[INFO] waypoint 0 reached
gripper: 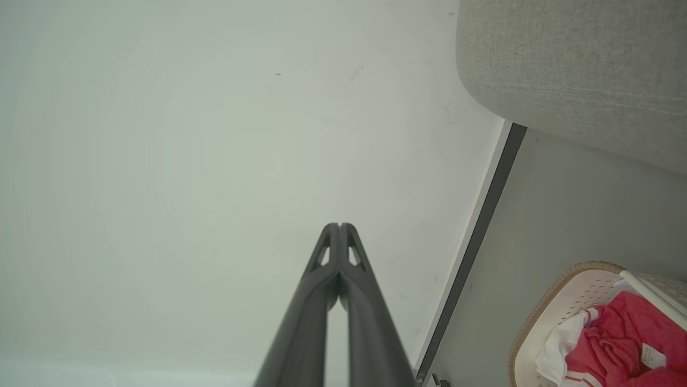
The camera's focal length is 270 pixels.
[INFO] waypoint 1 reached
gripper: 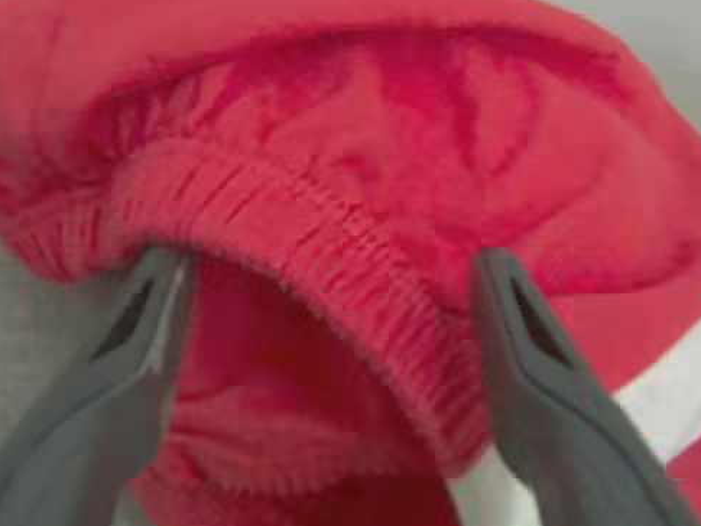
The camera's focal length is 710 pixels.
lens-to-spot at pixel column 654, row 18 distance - 68.4 cm.
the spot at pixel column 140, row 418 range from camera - 8.4 cm.
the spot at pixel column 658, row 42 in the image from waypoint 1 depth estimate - 71.2 cm.
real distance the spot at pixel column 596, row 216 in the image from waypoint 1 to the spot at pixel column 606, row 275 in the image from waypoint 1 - 1.1 cm.
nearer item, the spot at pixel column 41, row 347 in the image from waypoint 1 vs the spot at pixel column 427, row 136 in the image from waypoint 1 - The spot at pixel column 427, row 136 in the image from waypoint 1.
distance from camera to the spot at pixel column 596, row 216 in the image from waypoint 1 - 12.3 cm.
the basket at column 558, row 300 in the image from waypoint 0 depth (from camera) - 37.3 cm.
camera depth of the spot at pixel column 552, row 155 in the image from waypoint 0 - 56.0 cm.
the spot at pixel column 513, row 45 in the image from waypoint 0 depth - 22.4 cm.
